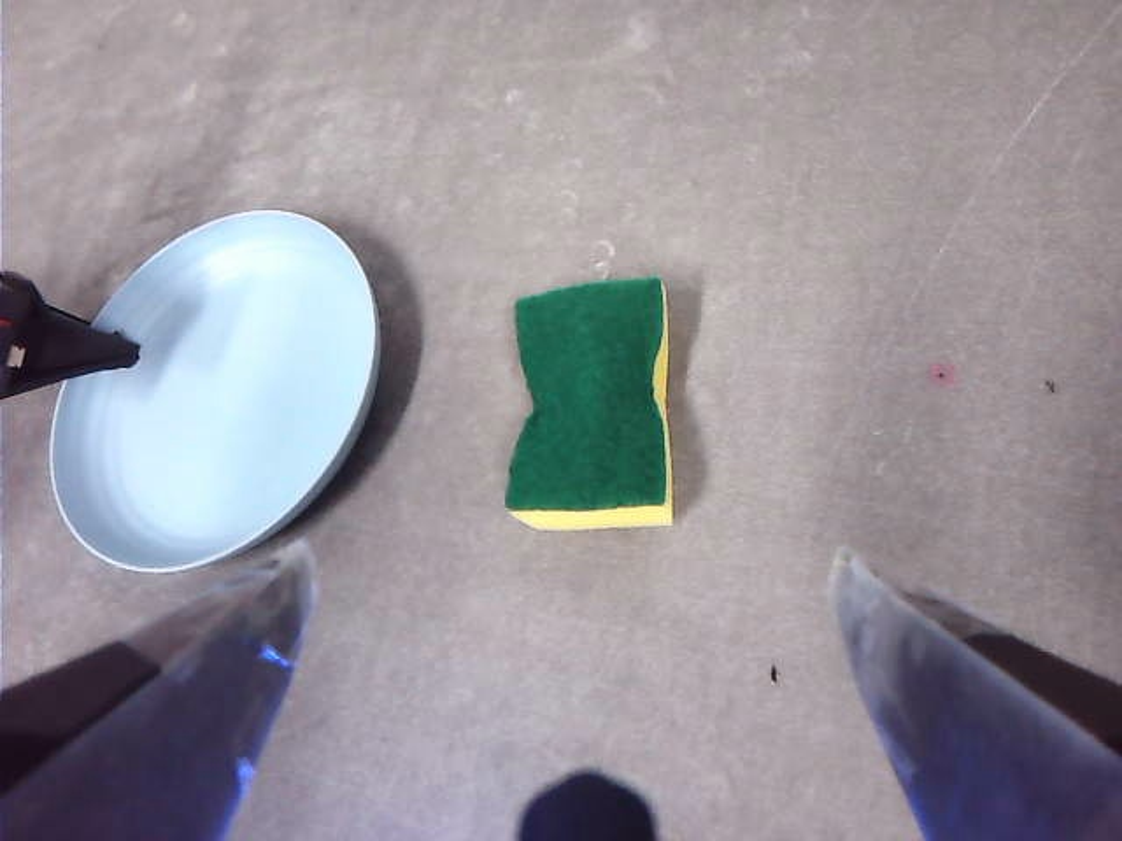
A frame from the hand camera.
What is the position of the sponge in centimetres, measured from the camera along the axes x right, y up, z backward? (0.7, 0.6, -31.8)
